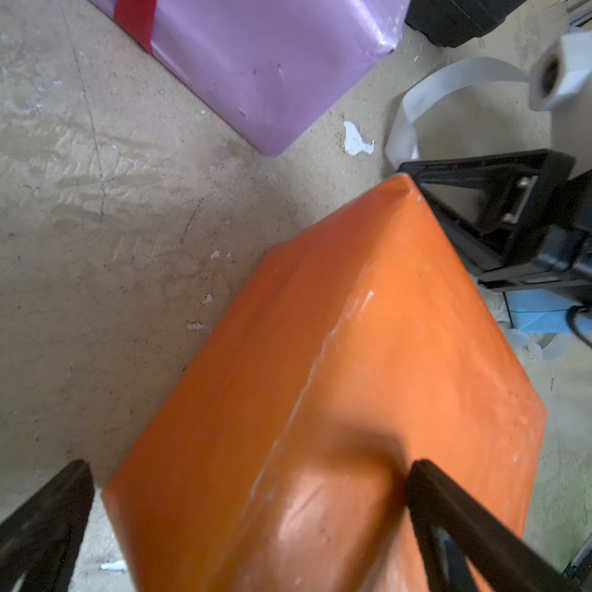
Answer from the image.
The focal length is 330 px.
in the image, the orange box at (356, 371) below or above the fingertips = Above.
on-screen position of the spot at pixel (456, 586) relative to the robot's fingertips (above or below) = Below.
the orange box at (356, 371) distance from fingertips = 0.042 meters.
